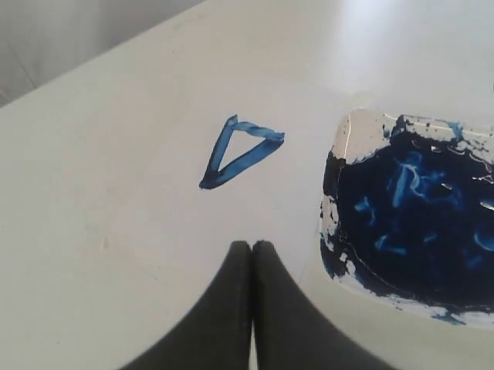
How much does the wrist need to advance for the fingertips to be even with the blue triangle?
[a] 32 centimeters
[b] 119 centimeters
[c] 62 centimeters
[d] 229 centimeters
a
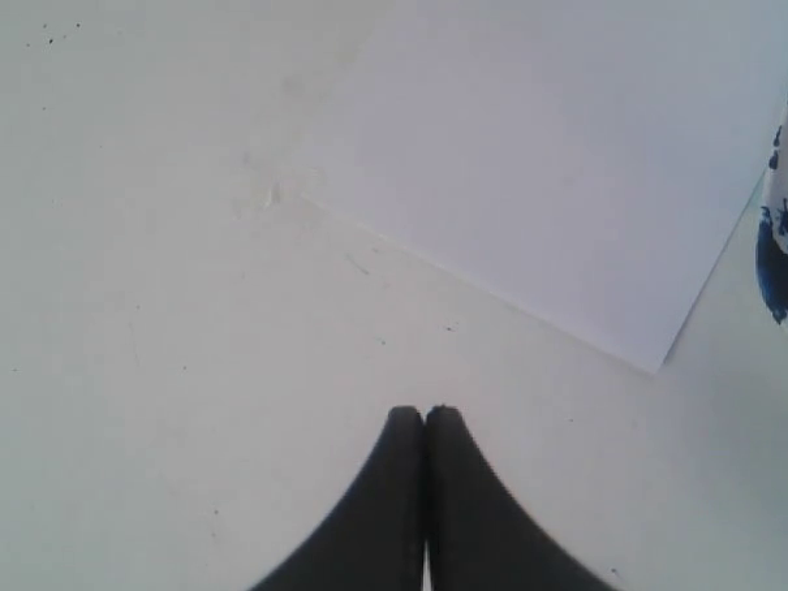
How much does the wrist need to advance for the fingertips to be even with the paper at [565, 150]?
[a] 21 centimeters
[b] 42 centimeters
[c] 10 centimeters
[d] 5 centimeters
a
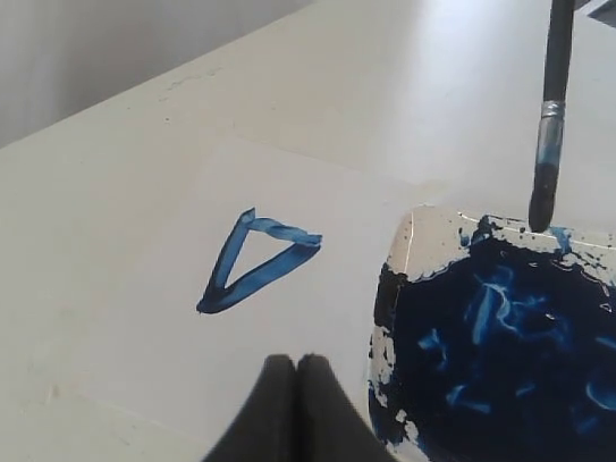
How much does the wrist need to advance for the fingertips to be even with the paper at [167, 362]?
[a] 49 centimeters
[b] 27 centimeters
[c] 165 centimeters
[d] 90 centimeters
b
